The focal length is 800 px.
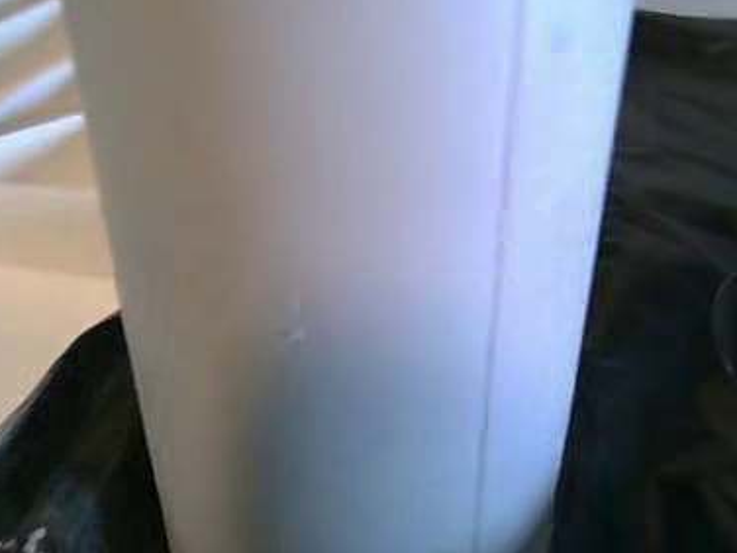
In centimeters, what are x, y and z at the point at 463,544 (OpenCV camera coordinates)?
(0.8, 2.1, 6.3)

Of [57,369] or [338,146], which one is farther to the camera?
[57,369]

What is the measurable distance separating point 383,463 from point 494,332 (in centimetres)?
1.3

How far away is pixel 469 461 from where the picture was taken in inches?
2.33

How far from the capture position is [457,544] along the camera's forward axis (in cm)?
6.3

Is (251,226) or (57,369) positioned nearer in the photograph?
(251,226)

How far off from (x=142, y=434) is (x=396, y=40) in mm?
42

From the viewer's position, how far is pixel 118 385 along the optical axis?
7.2cm

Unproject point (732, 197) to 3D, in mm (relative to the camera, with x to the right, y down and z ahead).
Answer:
(165, -36, 346)

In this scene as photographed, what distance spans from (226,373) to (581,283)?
27mm

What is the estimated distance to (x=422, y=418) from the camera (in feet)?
0.19

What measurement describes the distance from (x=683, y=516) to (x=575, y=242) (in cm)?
15.4

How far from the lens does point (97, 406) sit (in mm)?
70

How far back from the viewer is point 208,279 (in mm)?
55

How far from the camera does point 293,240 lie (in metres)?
0.05

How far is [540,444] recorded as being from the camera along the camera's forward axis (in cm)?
6.3

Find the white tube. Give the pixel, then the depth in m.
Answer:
(338, 224), 0.050 m
